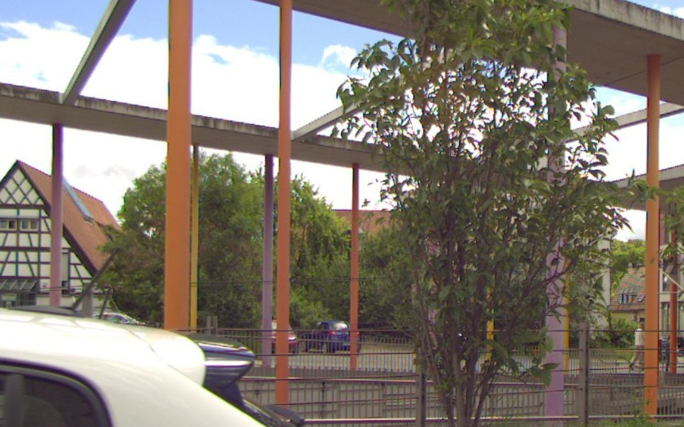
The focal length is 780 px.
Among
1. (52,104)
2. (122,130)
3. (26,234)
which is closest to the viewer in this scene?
(52,104)

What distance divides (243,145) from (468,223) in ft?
59.8

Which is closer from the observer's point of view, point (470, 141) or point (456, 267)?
point (470, 141)

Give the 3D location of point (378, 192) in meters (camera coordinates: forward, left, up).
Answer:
(6.83, -0.32, 0.17)

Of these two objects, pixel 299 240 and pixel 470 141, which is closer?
pixel 470 141

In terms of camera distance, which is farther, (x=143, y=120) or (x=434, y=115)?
(x=143, y=120)

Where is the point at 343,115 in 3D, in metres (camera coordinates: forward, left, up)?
(6.33, -0.03, 0.73)

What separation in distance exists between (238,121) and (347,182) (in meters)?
4.46

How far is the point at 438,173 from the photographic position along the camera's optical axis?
576cm

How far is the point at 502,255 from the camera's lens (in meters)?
5.57

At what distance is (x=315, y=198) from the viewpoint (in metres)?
55.6

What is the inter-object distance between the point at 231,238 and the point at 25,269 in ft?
109

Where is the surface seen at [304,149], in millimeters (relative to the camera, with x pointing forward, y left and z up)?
(24013, 1090, 1805)

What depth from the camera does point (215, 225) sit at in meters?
28.6

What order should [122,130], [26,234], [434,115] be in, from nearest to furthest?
[434,115] < [122,130] < [26,234]

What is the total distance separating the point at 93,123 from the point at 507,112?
56.9 feet

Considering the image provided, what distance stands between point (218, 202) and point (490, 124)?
2486cm

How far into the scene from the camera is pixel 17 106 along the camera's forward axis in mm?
20341

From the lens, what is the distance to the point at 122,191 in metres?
31.7

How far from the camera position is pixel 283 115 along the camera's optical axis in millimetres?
10374

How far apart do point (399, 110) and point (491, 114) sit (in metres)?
0.98

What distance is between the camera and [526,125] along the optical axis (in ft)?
18.5

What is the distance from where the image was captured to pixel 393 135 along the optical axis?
585 cm
